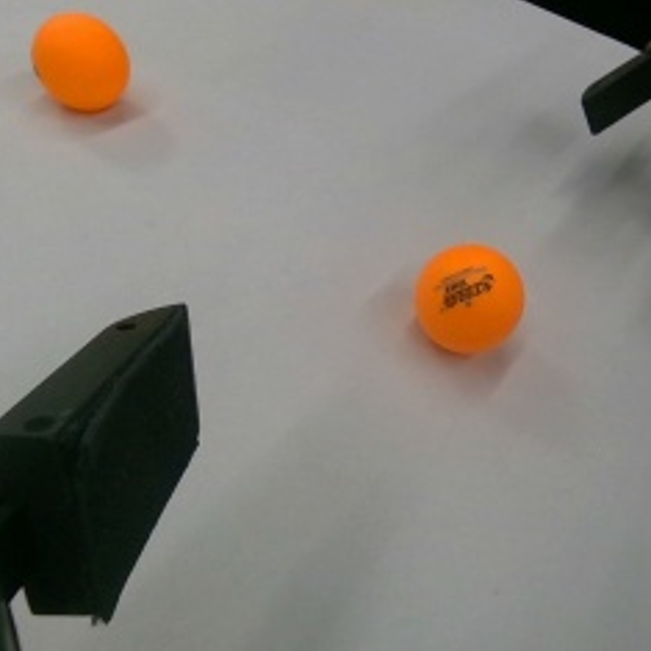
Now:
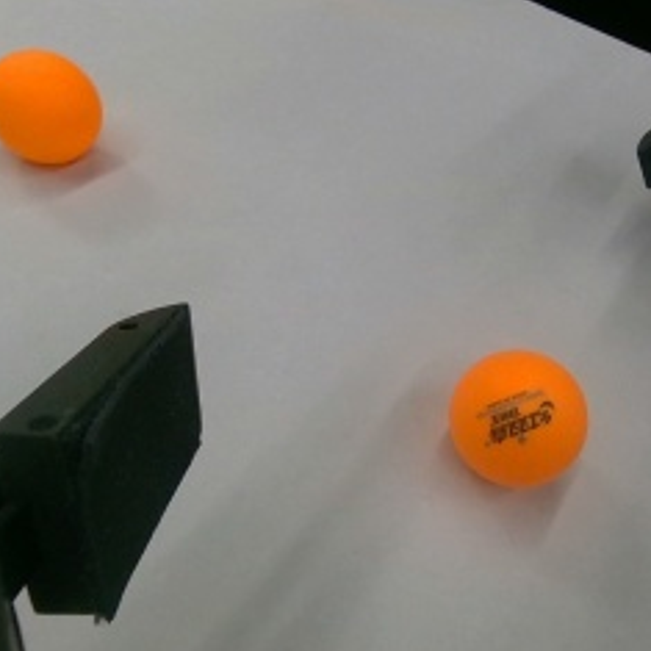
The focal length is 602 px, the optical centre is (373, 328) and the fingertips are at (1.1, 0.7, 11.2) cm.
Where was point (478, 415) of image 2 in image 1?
[435, 288]
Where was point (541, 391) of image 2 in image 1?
[484, 268]
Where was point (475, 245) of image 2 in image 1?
[443, 183]
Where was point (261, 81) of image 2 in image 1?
[264, 51]
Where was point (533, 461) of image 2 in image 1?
[479, 325]
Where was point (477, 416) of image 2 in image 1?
[434, 289]
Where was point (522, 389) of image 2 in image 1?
[469, 265]
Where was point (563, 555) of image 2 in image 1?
[508, 407]
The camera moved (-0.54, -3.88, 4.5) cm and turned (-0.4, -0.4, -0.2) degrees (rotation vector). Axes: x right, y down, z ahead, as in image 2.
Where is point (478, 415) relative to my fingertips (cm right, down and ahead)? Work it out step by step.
Same point in image 1: (435, 288)
Lens distortion: small
Without the rotation = (435, 288) rotated by (0.4, 0.4, 0.2) degrees = (439, 284)
Disparity in y = 284 - 415 = -131 px
Pixels from centre = 284 - 328 = -44 px
Depth = (focal length × move down - pixels from centre × move ahead) / disparity = (602 × (-3.88) - (-44) × 4.5) / (-131) = (-2335.76 - (-198)) / (-131) = -2137.76 / (-131) = 16.3 cm
Right of the camera = (x - centre x) × depth / focal length = (478 - 373) × 16.3 / 602 = 2.8 cm
Down from the camera = (y - centre y) × depth / focal length = (415 - 328) × 16.3 / 602 = 2.4 cm
From the fingertips = (right, down, depth) - fingertips = (2.8, 2.4, 16.3) - (1.1, 0.7, 11.2) = (1.7, 1.7, 5.1) cm
Would the fingertips close on that exact spot? no
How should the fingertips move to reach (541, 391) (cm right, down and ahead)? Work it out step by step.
Same point in image 1: (484, 268)
Lens distortion: small
Without the rotation = (484, 268) rotated by (0.4, 0.4, 0.2) degrees = (489, 264)
Disparity in y = 264 - 391 = -127 px
Pixels from centre = 264 - 328 = -64 px
Depth = (focal length × move down - pixels from centre × move ahead) / disparity = (602 × (-3.88) - (-64) × 4.5) / (-127) = (-2335.76 - (-288)) / (-127) = -2047.76 / (-127) = 16.1 cm
Right of the camera = (x - centre x) × depth / focal length = (541 - 373) × 16.1 / 602 = 4.5 cm
Down from the camera = (y - centre y) × depth / focal length = (391 - 328) × 16.1 / 602 = 1.7 cm
From the fingertips = (right, down, depth) - fingertips = (4.5, 1.7, 16.1) - (1.1, 0.7, 11.2) = (3.4, 1.0, 4.9) cm
Would the fingertips close on that exact spot? no
